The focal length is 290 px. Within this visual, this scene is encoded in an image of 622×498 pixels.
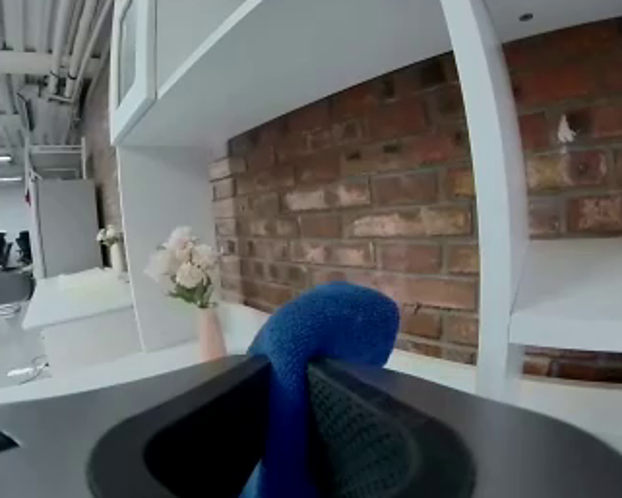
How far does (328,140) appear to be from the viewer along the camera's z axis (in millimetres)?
560

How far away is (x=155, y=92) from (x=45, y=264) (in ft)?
7.969

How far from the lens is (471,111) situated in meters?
0.128

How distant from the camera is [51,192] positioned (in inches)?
73.79

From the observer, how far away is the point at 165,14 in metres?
0.367

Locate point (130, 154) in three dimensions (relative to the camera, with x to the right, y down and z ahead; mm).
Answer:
(-423, -217, 594)

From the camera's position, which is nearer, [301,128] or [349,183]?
[349,183]

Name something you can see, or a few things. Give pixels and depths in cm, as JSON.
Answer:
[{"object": "cloth", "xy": [322, 330], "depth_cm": 11.1}]

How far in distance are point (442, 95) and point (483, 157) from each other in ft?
1.149

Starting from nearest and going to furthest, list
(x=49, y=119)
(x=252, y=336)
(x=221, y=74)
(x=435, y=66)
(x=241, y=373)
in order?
1. (x=241, y=373)
2. (x=221, y=74)
3. (x=435, y=66)
4. (x=252, y=336)
5. (x=49, y=119)

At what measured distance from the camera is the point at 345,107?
0.516 m

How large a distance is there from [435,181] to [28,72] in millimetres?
3788

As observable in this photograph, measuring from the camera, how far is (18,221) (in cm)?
315.5

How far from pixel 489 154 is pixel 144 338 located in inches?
29.87

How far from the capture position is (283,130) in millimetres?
634

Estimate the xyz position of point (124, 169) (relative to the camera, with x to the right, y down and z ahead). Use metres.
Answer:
(-0.431, -0.178, 0.589)

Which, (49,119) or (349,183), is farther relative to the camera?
(49,119)

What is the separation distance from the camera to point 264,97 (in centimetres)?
43.7
